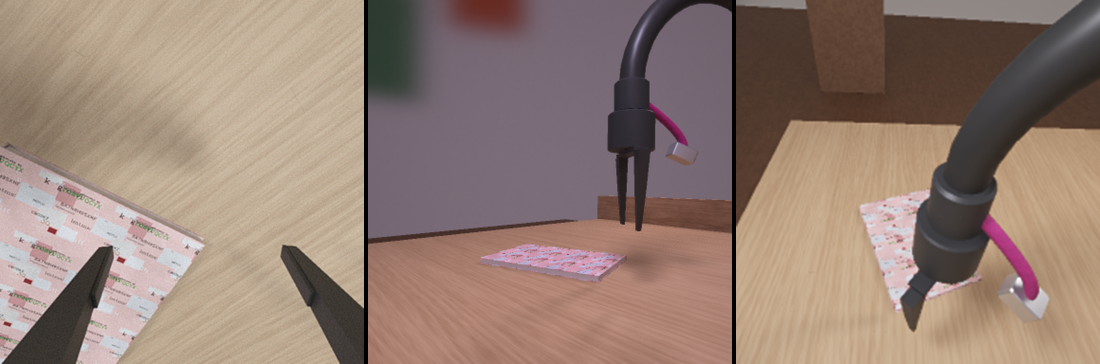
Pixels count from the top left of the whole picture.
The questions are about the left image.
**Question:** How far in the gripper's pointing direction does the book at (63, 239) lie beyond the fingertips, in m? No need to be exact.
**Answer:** 0.07 m

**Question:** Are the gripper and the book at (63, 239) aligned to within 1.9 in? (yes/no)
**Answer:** no

